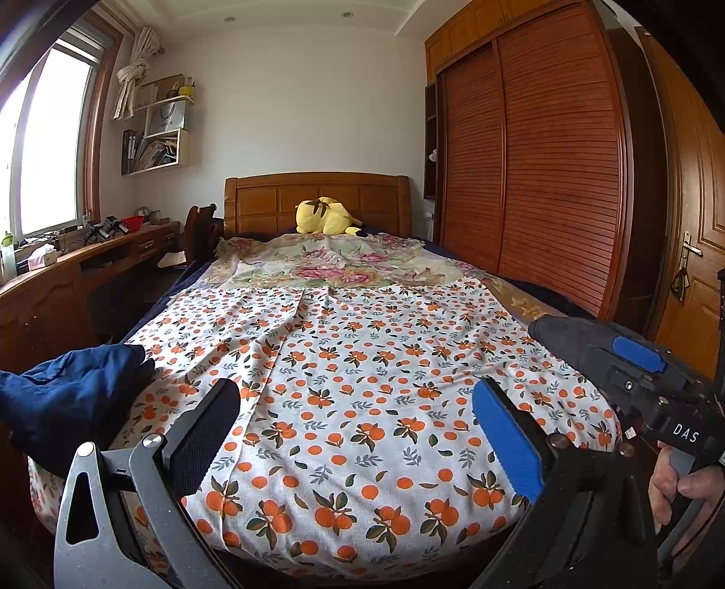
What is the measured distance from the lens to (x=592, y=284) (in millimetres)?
730

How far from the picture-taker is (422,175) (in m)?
2.12

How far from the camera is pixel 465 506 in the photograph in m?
0.26

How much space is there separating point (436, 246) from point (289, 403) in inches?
60.99

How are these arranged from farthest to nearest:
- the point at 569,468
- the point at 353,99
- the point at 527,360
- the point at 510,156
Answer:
the point at 353,99 → the point at 510,156 → the point at 527,360 → the point at 569,468

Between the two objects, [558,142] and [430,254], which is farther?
[430,254]

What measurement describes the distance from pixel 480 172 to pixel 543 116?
0.57 m

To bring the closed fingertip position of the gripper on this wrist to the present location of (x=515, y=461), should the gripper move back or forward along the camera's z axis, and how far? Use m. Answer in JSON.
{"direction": "back", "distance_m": 0.057}

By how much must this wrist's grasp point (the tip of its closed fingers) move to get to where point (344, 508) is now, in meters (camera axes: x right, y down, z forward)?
(-0.013, 0.200, 0.135)

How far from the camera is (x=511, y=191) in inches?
43.48

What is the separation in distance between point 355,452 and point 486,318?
2.013 ft

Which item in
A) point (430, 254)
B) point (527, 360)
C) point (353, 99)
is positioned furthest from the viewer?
point (353, 99)

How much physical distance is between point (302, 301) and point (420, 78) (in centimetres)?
223.0

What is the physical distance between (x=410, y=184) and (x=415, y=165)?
175 millimetres

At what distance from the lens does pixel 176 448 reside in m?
0.07

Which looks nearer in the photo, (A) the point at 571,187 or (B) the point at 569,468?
(B) the point at 569,468

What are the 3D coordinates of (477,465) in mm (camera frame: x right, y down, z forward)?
(166, 216, 313)

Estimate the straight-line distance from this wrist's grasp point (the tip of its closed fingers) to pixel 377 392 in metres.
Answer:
0.39

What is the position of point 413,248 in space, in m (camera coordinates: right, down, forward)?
(0.373, -0.386, 1.778)

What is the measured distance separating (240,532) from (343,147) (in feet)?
7.43

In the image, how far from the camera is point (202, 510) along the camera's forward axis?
0.749 feet

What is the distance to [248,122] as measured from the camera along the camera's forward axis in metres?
1.68

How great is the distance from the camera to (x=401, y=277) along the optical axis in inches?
46.60

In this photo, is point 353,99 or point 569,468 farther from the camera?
point 353,99

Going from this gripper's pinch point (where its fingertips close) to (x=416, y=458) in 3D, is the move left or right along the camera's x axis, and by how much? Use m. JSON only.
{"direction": "right", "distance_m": 0.084}

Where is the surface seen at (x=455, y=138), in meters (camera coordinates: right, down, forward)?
(0.649, -1.099, 1.501)

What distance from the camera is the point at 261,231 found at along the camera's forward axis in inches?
75.19
